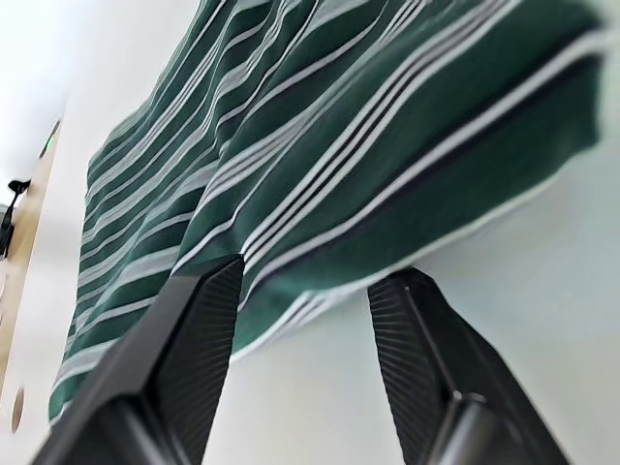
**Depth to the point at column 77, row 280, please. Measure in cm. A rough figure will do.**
26 cm.

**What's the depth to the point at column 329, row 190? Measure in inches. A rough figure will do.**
4 in.

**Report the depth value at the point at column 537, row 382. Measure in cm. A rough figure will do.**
8 cm.

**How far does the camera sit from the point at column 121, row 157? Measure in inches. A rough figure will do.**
10 in.

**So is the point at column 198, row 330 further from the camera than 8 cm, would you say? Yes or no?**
No.

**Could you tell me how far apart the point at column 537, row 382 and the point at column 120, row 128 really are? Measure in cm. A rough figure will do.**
36 cm.

